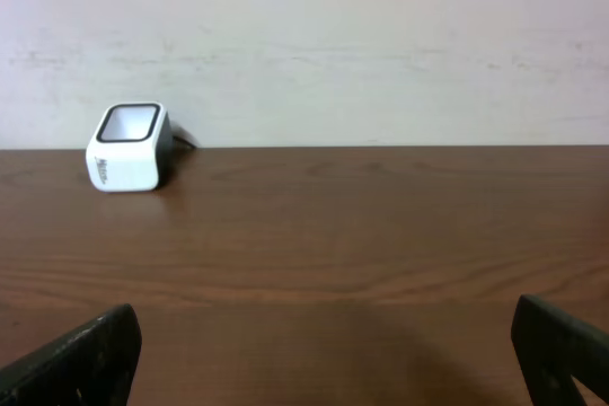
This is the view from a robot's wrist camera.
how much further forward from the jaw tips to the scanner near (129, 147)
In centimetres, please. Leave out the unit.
37.2

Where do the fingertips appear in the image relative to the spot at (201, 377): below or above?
Above

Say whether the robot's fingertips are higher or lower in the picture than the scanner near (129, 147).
Lower

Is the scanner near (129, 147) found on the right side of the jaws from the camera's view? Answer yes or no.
No

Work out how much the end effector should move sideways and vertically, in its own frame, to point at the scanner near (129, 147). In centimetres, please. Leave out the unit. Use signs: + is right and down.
-24.2, 5.7

